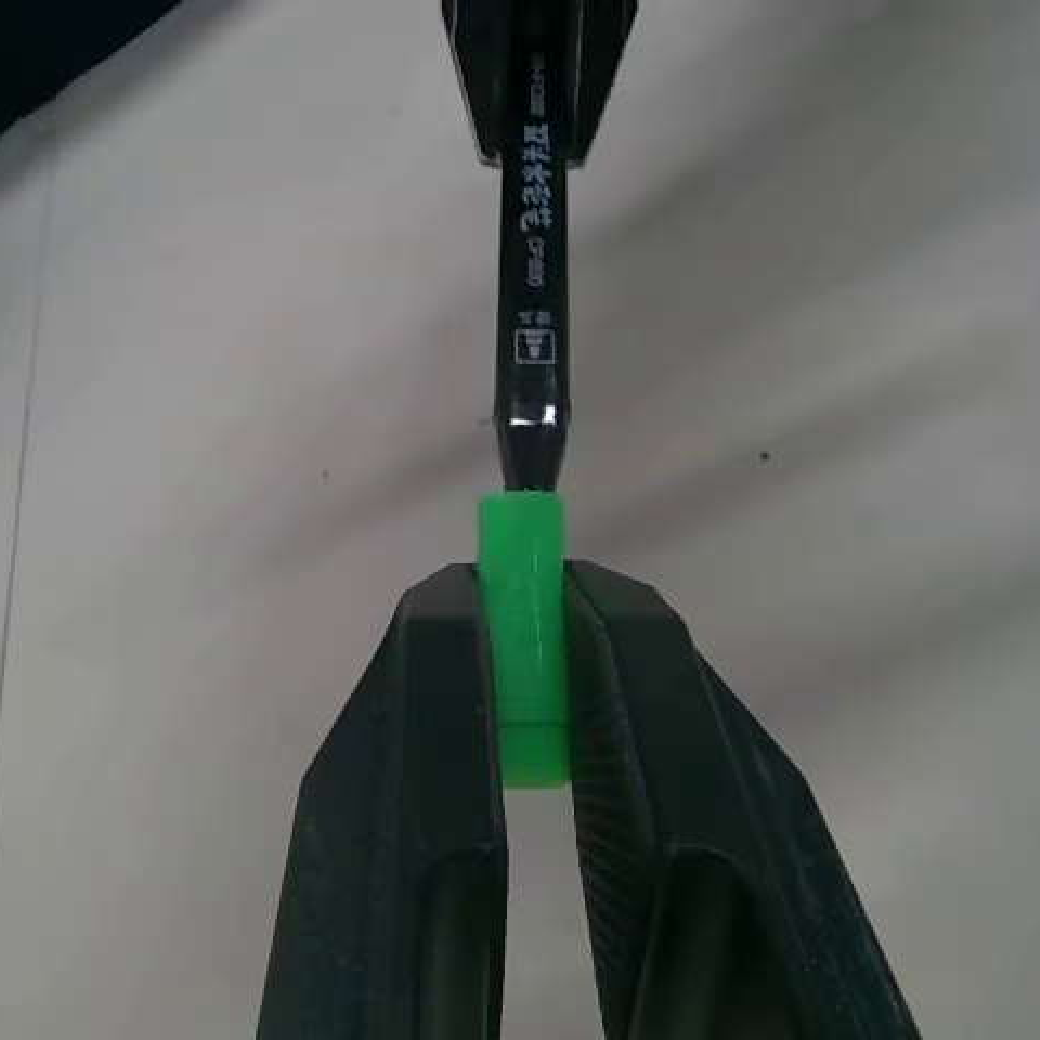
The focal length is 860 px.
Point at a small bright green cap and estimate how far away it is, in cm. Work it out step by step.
Position in the image: (525, 640)
Edge pixels: (518, 492), (527, 787)
Size in the image = sqrt((527 - 518)**2 + (787 - 492)**2) = 295 px
Physical size ~ 3.2 cm
Distance = focal length * physical size / size in the image = 860 * 3.2 / 295 = 9.3 cm
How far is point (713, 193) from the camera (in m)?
0.215
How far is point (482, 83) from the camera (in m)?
0.123
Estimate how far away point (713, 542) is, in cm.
17.2
